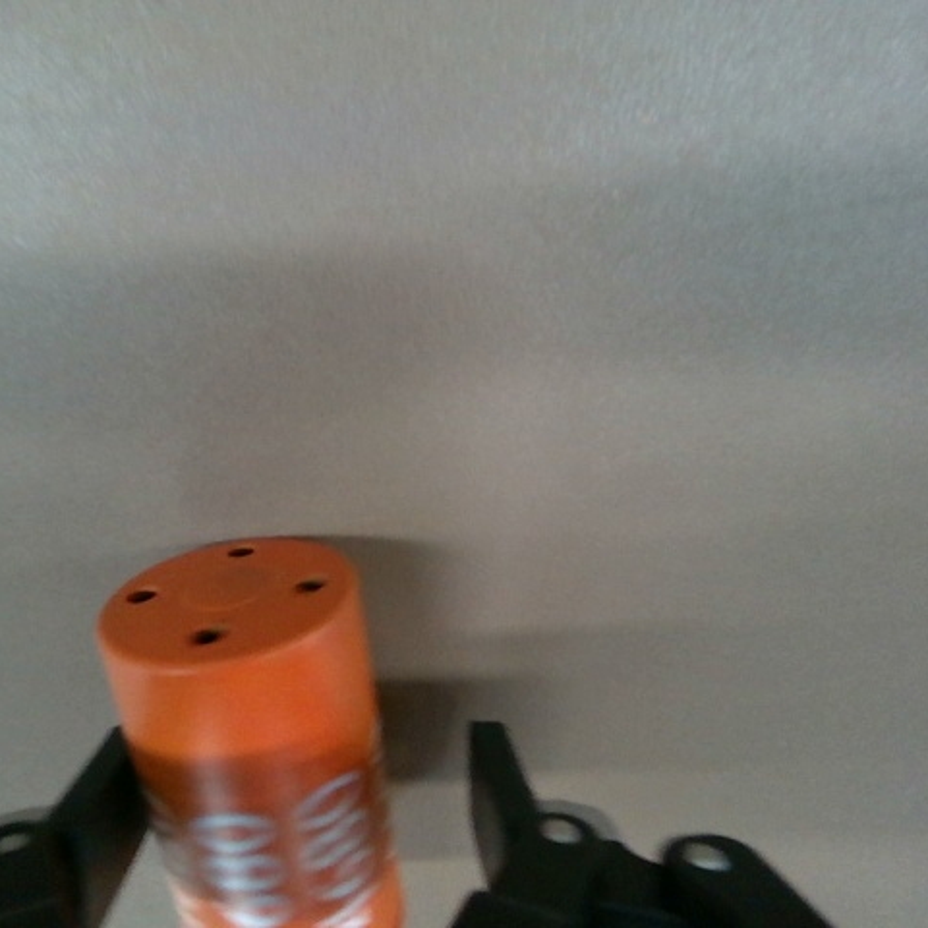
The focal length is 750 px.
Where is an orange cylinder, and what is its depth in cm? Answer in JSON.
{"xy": [232, 648], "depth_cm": 10.7}
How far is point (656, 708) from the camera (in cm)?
15.4
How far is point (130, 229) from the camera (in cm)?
12.8
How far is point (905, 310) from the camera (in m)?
0.123
